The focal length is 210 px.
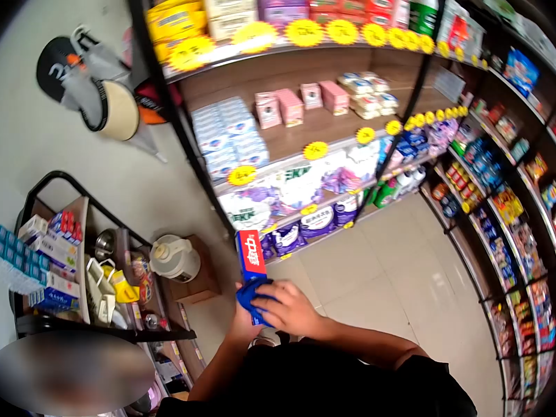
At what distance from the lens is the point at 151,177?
1.034 m

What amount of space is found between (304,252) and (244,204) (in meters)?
0.945

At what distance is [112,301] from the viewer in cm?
64.3

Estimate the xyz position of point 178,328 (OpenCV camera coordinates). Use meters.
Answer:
(-0.754, 0.907, 1.291)

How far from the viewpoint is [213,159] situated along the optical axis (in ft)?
2.123

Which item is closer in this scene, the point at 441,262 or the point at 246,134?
the point at 246,134

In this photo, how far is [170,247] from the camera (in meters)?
1.147

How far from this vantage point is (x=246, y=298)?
386 millimetres

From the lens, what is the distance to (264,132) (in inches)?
32.29

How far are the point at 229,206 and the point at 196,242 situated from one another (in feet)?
2.373

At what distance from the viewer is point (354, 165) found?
100.4 cm

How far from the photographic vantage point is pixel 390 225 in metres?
1.779

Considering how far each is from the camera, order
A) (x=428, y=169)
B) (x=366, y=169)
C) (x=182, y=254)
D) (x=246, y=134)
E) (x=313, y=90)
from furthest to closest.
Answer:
(x=428, y=169)
(x=182, y=254)
(x=366, y=169)
(x=313, y=90)
(x=246, y=134)

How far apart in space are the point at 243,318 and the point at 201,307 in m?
1.409

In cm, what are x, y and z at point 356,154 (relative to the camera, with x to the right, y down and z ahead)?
(37.4, -25.7, 95.2)

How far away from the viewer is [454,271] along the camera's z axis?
162.5cm

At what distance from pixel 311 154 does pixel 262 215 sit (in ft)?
1.158

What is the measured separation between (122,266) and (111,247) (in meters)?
0.206

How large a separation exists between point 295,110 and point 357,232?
127.3cm

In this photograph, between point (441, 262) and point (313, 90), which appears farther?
point (441, 262)

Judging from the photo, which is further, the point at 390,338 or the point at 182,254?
the point at 182,254

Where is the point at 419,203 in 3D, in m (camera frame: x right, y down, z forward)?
(1.493, -0.043, 1.889)

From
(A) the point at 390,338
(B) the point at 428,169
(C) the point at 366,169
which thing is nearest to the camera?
(A) the point at 390,338
